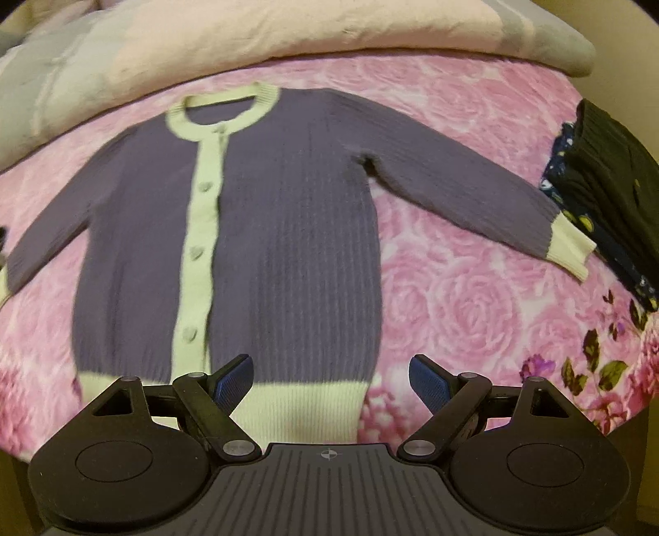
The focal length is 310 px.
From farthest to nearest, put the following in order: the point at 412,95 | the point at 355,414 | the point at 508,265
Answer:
1. the point at 412,95
2. the point at 508,265
3. the point at 355,414

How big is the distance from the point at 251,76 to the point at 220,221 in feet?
1.08

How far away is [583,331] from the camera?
32.8cm

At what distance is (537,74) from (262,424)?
2.918 ft

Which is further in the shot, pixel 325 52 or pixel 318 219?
pixel 325 52

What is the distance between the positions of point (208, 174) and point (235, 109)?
14.0cm

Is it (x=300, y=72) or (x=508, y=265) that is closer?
(x=508, y=265)

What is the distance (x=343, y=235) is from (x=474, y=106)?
1.233ft

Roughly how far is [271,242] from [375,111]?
253 millimetres

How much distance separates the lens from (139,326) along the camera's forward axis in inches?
12.84

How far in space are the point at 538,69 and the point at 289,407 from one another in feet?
2.90

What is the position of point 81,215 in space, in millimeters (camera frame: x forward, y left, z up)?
(373, 417, 112)

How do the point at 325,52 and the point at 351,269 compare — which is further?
the point at 325,52

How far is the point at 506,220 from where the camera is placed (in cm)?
36.2

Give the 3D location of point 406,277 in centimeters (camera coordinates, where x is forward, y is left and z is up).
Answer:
(35.4, -8.8, 0.6)

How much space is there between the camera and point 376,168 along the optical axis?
388mm

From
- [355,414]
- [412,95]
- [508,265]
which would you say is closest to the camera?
[355,414]

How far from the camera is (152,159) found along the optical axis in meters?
0.40

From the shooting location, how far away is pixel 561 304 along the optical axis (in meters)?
0.34

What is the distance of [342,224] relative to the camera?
357 millimetres

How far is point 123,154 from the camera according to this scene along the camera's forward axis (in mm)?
404

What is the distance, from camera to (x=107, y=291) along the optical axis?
0.34 metres

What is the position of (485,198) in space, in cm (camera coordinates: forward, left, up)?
(37.0, -21.0, 11.6)
